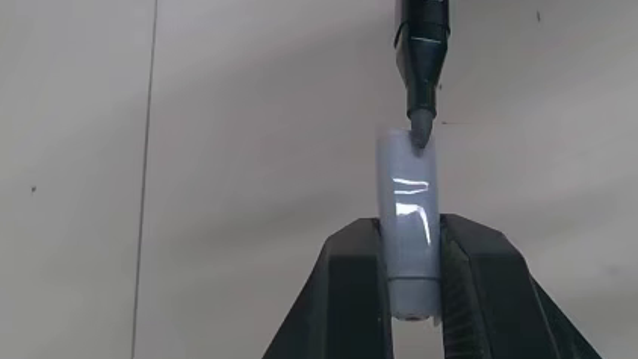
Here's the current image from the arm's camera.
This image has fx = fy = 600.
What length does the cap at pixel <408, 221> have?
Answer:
0.031m
